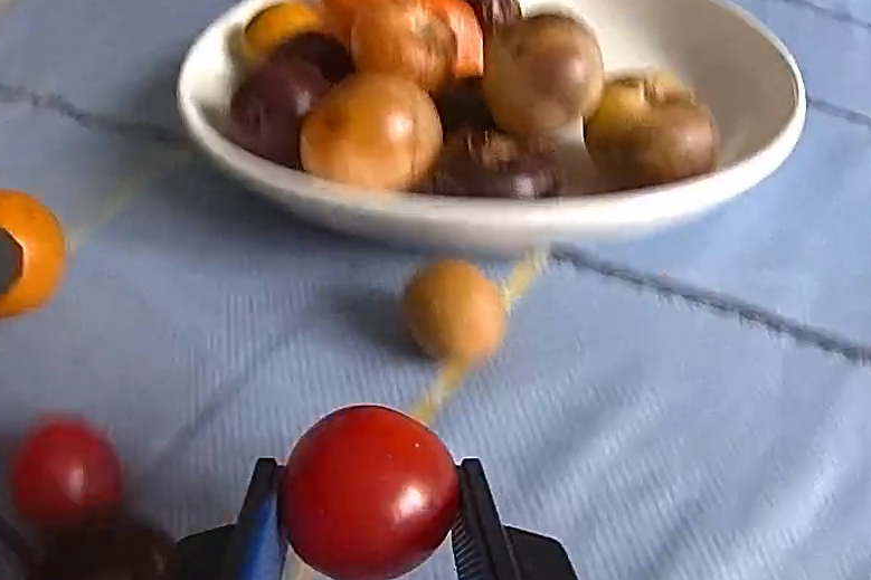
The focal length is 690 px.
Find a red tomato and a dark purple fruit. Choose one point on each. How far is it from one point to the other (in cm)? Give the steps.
Red tomato: at (369, 490), depth ≈ 10.7 cm
Dark purple fruit: at (283, 91), depth ≈ 22.6 cm
Difference across the image ≈ 10.7 cm
Depth difference = 22.6 - 10.7 = 11.9 cm
Distance = √(difference across the image² + depth difference²) = √(10.7² + 11.9²) = 16.0 cm
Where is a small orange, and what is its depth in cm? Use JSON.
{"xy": [9, 212], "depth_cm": 17.0}
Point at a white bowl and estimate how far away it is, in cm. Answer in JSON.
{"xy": [649, 20], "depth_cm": 30.9}
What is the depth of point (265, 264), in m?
0.23
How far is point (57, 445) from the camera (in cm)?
15.1
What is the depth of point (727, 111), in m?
0.25
